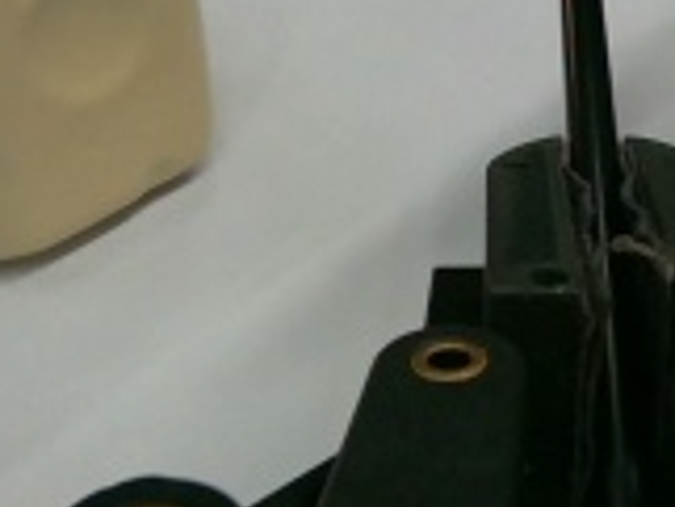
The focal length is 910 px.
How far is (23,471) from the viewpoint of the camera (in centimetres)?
22.0

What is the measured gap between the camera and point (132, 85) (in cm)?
24.7

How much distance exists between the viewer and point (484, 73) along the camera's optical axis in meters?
0.324

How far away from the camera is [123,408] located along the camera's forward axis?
0.756ft

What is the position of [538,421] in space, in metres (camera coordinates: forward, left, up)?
(0.080, -0.018, -0.015)

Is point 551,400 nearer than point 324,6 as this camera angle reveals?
Yes

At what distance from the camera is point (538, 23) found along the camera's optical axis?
13.71 inches

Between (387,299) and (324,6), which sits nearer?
(387,299)

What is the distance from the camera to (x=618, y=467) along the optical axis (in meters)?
0.080

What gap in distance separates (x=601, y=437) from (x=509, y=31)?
28.5cm

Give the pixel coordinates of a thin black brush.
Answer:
(584, 81)

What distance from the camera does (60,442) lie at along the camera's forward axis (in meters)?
0.225

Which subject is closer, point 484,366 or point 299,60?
point 484,366

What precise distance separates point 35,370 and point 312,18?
0.576 ft

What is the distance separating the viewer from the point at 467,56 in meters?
0.332

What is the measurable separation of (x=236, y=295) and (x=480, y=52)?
141 mm

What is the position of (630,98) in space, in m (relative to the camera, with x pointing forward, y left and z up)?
(0.310, -0.105, 0.055)
